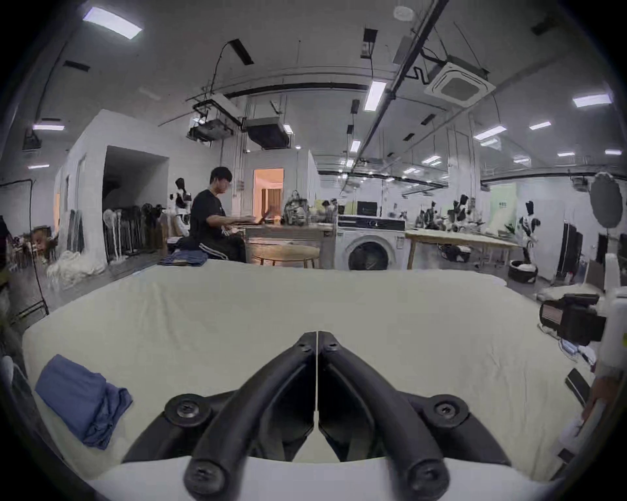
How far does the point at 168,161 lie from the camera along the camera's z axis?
3508mm

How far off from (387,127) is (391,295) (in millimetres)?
9366

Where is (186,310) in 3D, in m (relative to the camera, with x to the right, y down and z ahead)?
(-0.393, 0.185, 0.470)

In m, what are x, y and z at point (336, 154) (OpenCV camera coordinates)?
(1.103, -4.608, 8.107)

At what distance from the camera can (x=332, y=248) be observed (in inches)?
63.18

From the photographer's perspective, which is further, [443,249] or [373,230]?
[443,249]

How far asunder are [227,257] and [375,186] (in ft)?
26.343

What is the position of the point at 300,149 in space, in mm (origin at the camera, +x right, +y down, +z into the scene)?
(-454, -3591, 5952)

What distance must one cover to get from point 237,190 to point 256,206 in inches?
39.94

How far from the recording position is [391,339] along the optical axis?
42.7cm

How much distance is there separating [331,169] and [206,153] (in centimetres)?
556.7

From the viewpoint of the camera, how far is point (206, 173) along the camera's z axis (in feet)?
16.679

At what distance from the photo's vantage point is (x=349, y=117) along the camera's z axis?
22.062 ft

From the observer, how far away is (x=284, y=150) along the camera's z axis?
5965mm

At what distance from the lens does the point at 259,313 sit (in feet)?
1.733

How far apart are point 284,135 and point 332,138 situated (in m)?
3.660

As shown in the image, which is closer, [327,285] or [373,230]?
[327,285]

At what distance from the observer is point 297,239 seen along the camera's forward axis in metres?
1.685

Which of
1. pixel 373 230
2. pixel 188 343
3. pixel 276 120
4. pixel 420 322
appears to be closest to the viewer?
pixel 188 343

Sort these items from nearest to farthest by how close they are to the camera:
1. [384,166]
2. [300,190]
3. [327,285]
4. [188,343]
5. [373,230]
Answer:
[188,343], [327,285], [373,230], [300,190], [384,166]

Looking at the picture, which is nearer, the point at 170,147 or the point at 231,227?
the point at 231,227

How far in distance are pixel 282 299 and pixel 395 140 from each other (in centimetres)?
1015.3

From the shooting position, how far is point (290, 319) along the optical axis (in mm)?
513
